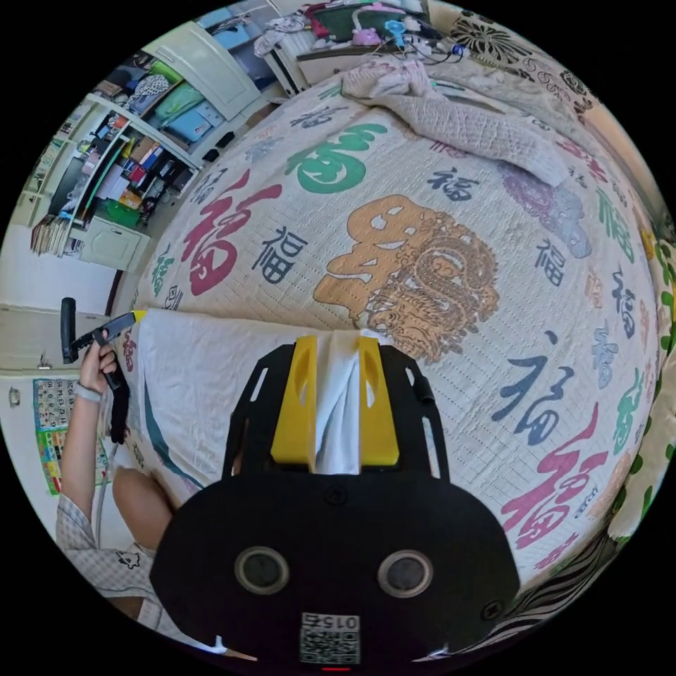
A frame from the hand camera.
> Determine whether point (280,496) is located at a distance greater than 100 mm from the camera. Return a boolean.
False
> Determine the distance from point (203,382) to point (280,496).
I get 300 mm.
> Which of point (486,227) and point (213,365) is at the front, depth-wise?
Point (486,227) is closest.
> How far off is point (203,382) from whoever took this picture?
Depth: 267 mm.
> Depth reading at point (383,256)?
Somewhere near 208 mm.
